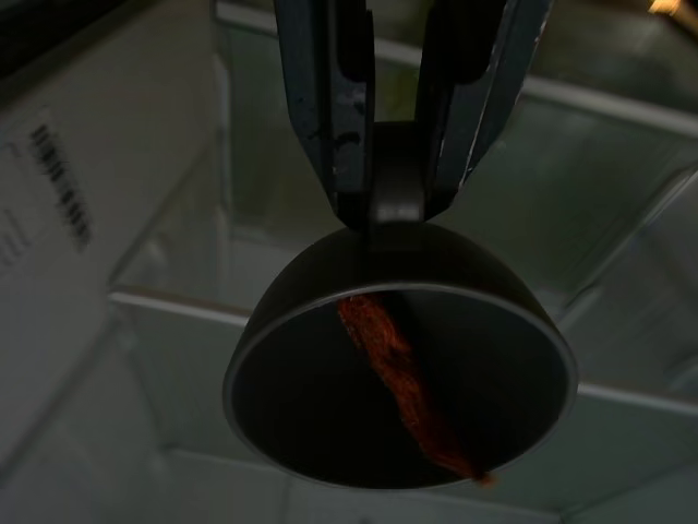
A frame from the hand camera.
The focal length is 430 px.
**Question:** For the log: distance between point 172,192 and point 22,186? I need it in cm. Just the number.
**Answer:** 13.4

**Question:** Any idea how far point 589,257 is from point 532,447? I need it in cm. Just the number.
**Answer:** 48.1

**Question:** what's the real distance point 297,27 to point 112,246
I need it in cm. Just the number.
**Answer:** 22.7

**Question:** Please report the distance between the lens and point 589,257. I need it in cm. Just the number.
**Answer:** 52.5

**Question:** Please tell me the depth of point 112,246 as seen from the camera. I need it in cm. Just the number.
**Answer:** 24.7

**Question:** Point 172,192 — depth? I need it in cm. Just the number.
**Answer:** 30.8

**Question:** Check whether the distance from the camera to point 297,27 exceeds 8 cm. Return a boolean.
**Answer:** False

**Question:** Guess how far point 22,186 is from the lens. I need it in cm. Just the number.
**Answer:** 17.6

